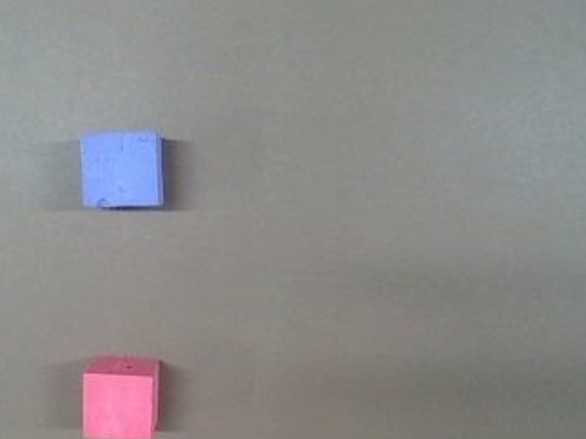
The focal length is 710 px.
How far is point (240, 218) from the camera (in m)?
0.630
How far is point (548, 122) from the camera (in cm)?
60.7
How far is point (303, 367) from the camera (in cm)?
65.2
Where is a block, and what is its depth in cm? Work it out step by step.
Location: (118, 385)
Edges: (84, 396), (157, 400)
Apparent size = sqrt((157 - 84)^2 + (400 - 396)^2) = 73 px
Actual size ≈ 6.3 cm
Depth = focal length * actual size / apparent size = 710 * 6.3 / 73 = 61.3 cm
